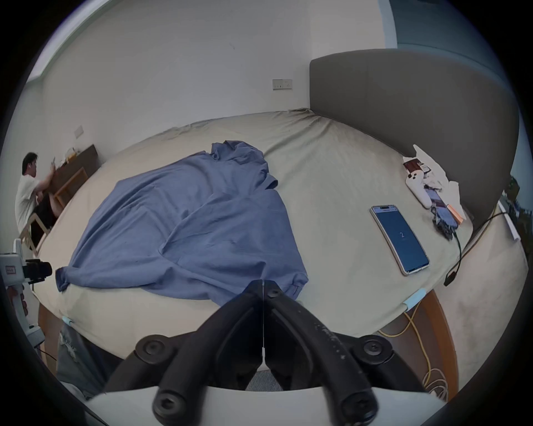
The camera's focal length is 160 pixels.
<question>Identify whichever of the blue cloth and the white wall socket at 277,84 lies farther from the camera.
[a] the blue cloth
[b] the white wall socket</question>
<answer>b</answer>
